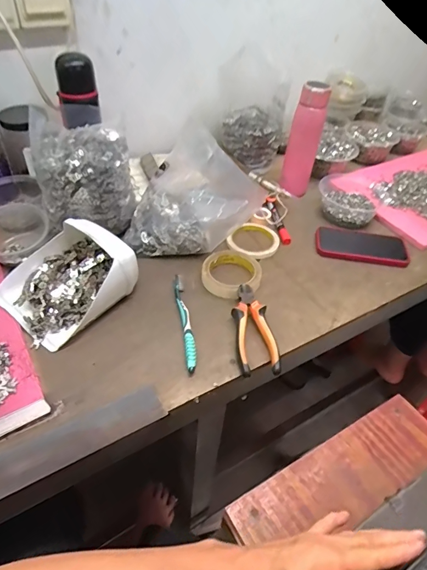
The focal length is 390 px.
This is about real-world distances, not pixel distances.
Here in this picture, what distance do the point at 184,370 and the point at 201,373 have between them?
0.075 feet

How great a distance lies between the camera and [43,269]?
0.592 m

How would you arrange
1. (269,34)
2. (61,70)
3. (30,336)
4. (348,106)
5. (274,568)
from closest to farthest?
(274,568), (30,336), (61,70), (269,34), (348,106)

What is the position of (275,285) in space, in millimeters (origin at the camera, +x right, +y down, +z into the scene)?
(104, 1, 660)

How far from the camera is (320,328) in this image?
1.951ft

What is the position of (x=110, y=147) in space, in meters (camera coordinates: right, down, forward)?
(-0.165, -0.220, 0.628)

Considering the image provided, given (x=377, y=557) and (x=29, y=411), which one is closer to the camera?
(x=377, y=557)

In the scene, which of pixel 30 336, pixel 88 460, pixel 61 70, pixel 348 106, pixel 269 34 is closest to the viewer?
pixel 88 460

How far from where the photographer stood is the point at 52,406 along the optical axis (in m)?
0.482

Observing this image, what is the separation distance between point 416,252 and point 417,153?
0.434m

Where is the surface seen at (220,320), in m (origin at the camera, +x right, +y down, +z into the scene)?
(0.011, 0.054, 0.602)

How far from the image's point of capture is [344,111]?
1.076 metres

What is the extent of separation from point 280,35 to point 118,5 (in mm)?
417

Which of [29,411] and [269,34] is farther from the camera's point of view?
[269,34]

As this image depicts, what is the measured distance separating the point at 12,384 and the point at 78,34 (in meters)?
0.637

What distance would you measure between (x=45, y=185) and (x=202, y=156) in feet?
0.841

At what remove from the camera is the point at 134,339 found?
1.854 feet

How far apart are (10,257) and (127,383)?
286 millimetres

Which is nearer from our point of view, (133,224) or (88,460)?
(88,460)

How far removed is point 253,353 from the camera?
1.811 ft

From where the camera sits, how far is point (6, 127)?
0.717m

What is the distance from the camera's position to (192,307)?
0.613 metres

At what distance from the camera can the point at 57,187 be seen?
58.8cm
